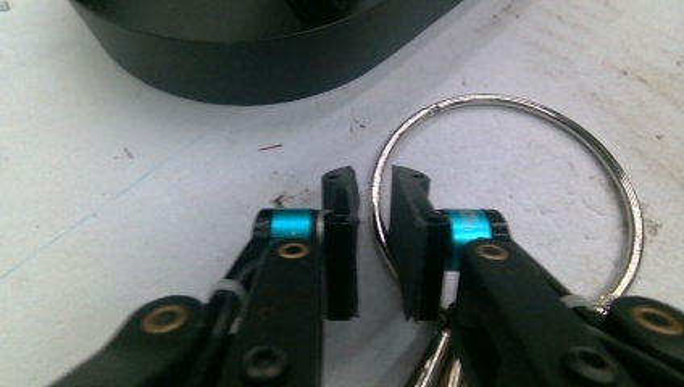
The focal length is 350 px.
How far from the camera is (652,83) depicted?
0.140m

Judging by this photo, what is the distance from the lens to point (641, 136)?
0.129 m

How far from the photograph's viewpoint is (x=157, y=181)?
11.8 cm

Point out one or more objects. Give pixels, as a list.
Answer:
- key ring [518,184]

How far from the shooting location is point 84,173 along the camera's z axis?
0.389 ft

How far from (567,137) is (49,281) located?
178mm

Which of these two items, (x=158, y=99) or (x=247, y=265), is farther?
(x=158, y=99)

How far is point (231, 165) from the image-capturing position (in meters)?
0.121

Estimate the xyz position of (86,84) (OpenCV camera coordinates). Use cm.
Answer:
(-9.9, -4.2, 13.4)

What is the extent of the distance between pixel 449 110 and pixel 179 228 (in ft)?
0.340

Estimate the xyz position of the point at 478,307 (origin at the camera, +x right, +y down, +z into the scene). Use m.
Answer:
(0.024, 0.020, 0.063)

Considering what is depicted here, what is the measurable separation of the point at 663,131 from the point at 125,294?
0.194 m

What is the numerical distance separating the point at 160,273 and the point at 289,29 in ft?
0.348

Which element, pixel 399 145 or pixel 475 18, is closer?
pixel 399 145

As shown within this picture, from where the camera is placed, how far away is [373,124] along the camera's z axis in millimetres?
129

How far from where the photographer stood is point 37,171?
118 millimetres

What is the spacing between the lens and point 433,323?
0.099m

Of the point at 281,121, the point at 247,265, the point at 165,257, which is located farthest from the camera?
the point at 281,121
